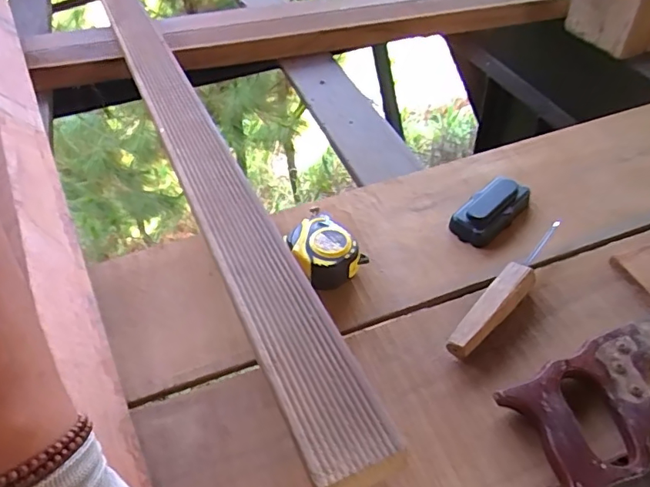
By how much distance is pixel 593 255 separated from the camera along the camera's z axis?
0.57 metres

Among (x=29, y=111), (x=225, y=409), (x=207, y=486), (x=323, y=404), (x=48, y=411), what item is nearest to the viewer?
(x=48, y=411)

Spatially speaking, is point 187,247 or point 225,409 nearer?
point 225,409

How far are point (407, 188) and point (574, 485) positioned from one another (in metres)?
0.38

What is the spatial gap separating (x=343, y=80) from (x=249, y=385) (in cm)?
56.8

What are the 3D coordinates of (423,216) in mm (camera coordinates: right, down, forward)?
(120, -33, 624)

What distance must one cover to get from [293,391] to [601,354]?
28.4 cm

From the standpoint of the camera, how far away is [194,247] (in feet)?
1.93

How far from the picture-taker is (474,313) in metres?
0.49

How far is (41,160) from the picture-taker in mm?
633

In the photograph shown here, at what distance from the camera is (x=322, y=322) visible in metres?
0.42

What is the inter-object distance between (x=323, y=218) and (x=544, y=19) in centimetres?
83.4

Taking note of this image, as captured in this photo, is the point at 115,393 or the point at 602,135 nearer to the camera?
the point at 115,393

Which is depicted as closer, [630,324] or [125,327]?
[630,324]

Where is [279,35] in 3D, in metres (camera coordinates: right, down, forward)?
(-0.084, -0.380, 0.941)

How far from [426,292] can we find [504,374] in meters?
0.11

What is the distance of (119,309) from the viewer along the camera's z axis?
54.8 cm

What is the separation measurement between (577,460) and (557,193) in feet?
1.17

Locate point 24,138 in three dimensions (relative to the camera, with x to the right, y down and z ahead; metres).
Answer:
(-0.376, -0.132, 0.645)

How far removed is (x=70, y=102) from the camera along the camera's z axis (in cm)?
112.2

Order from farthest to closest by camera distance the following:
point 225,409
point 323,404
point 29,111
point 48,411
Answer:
point 29,111, point 225,409, point 323,404, point 48,411

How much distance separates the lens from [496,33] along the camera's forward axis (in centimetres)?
122.8

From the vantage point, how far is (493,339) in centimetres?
49.2
